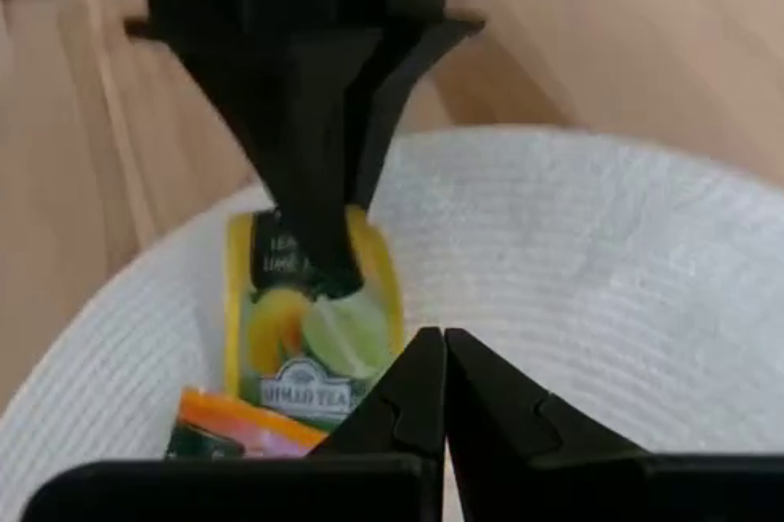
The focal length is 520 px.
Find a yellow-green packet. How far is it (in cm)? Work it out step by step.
Pixel: (315, 345)
Edges: (226, 318), (401, 318)
Apparent span = 401 - 226 = 175 px
Actual span ~ 6.2 cm
Depth = focal length * actual span / apparent span = 520 * 6.2 / 175 = 18.4 cm
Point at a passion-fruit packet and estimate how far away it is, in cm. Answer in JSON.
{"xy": [225, 428], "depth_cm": 16.9}
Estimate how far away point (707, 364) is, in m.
0.155
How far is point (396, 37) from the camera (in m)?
0.131
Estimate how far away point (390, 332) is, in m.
0.168
